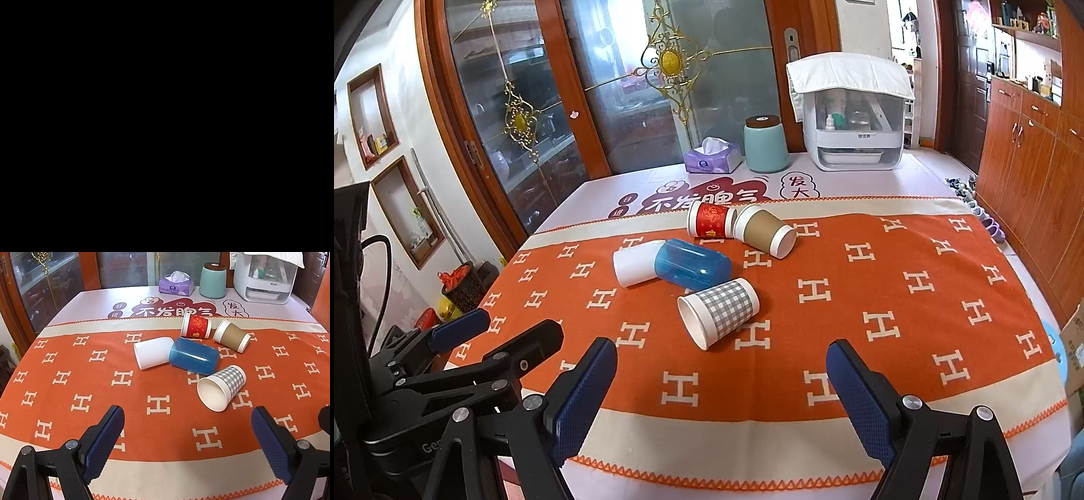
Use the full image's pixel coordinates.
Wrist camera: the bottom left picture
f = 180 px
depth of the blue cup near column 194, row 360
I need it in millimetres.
approx. 390 millimetres
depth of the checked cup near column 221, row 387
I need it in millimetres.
approx. 307 millimetres
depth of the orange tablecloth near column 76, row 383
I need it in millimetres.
approx. 369 millimetres
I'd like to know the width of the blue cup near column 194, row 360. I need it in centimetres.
approx. 6.6 centimetres
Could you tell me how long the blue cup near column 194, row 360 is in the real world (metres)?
approx. 0.107 metres
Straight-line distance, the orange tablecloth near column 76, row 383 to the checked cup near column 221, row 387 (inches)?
approx. 13.1 inches
